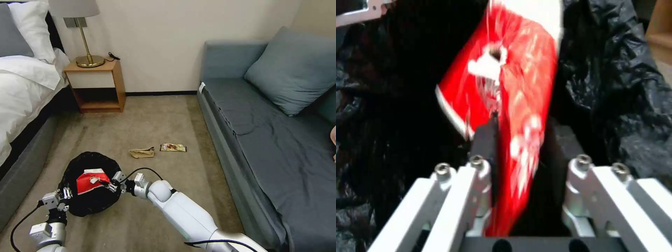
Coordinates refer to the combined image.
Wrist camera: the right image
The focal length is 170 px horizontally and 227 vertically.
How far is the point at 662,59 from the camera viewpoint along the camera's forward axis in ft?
2.631

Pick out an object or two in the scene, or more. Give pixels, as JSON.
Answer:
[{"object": "red snack bag", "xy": [518, 87]}]

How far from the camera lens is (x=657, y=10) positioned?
800 millimetres
